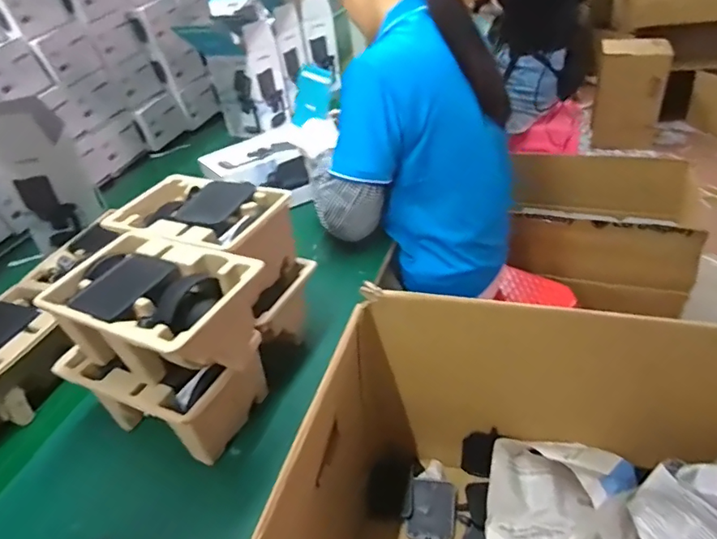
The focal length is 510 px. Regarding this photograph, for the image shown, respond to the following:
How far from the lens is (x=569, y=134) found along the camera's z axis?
1.800 meters

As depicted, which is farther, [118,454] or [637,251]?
[637,251]

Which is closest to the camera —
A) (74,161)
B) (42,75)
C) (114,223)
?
(114,223)

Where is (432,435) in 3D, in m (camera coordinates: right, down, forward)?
(0.137, 0.306, 0.942)

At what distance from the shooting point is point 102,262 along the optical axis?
60.8 centimetres

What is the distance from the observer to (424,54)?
78.7cm

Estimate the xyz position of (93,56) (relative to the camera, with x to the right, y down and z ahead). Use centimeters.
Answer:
(-67.3, -54.1, 129.8)

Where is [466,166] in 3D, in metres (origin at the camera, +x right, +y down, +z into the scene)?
(0.186, -0.178, 0.878)

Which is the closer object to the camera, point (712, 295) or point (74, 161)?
point (74, 161)

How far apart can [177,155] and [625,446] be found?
1.311 meters

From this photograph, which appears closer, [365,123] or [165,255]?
[165,255]

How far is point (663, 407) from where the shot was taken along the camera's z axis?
809 mm

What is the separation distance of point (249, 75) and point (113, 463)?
1.012 metres

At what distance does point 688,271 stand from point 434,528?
83.8 centimetres

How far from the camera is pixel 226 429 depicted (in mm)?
634

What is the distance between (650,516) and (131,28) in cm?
156.8

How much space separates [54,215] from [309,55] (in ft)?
3.004

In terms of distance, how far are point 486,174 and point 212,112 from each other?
1.024m

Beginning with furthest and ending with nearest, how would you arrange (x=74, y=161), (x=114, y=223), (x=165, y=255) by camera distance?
1. (x=74, y=161)
2. (x=114, y=223)
3. (x=165, y=255)

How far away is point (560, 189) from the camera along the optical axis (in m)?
1.580

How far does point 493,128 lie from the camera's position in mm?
892

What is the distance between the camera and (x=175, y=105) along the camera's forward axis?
149.6 cm

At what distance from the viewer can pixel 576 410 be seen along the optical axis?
2.785ft
